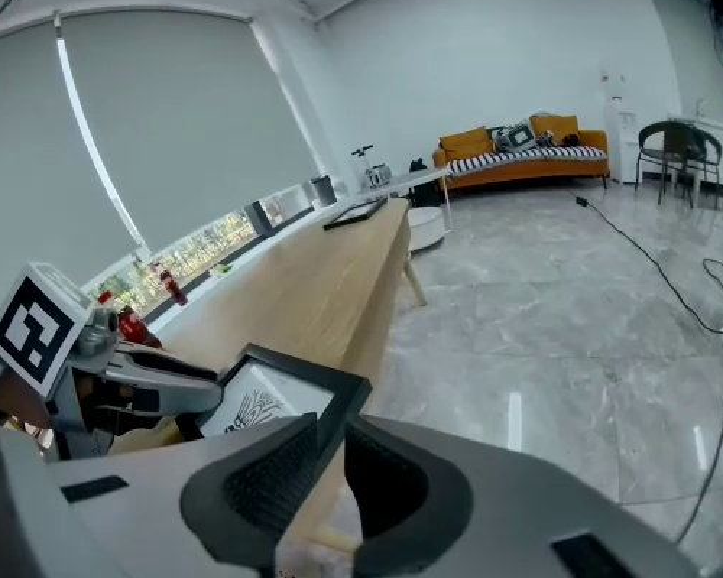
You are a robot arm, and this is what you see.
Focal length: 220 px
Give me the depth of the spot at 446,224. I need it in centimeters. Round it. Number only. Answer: 174
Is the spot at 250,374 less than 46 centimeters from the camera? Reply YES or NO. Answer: YES
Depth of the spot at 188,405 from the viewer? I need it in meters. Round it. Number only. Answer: 0.12
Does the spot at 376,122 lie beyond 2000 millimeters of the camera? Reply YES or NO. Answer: YES
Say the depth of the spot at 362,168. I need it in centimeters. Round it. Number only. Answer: 253
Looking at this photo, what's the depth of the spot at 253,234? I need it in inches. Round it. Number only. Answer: 62
